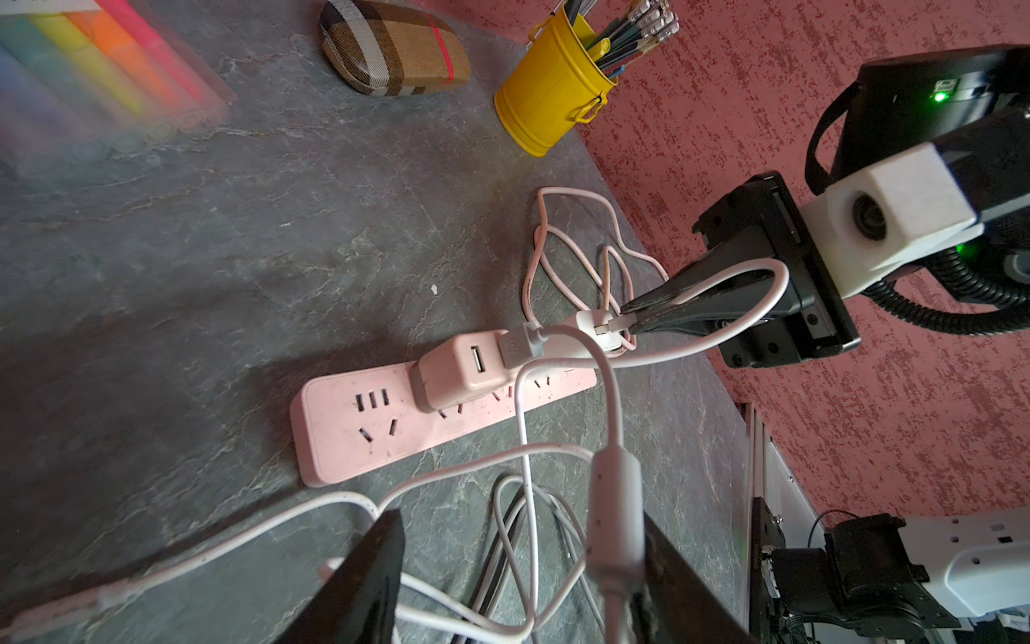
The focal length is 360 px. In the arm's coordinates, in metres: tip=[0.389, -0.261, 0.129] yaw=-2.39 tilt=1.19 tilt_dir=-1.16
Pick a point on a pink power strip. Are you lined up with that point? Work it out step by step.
Pink power strip: pixel (359, 423)
Where the gripper would land if lowered vertically: (511, 524)
Offset right in the image ≈ -0.016 m
Offset up in the image ≈ 0.045 m
Image right, in the arm's axes = (cos(yaw), sin(yaw)) = (cos(-2.39), sin(-2.39)) = (-0.731, -0.683)
Image up, in the arm's axes = (-sin(yaw), cos(yaw)) = (0.683, -0.731)
Move = offset right × image right + offset up × image up = -0.016 × (-0.731, -0.683) + 0.045 × (0.683, -0.731) = (0.042, -0.022) m
New position = tip + move = (0.389, -0.261) + (0.042, -0.022) = (0.431, -0.283) m
Length of the move = √(0.042² + (-0.022)²) = 0.047 m
Lined up (within 0.02 m)? 0.047 ≥ 0.02, so no
